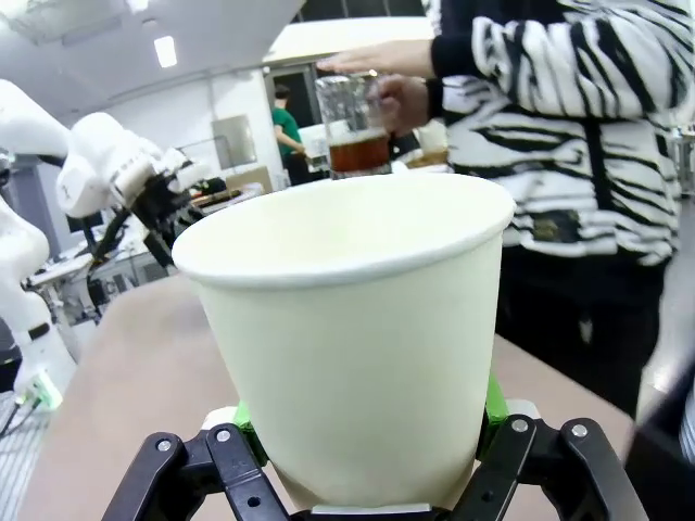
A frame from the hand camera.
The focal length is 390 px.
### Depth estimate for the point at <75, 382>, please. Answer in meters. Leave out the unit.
0.52

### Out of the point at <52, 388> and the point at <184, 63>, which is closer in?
point at <52, 388>

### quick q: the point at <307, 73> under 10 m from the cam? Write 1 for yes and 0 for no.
1

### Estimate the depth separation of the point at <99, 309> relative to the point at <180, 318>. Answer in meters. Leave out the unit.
1.31

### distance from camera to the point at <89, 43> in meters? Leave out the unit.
2.68

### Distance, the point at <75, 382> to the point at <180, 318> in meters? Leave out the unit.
0.24

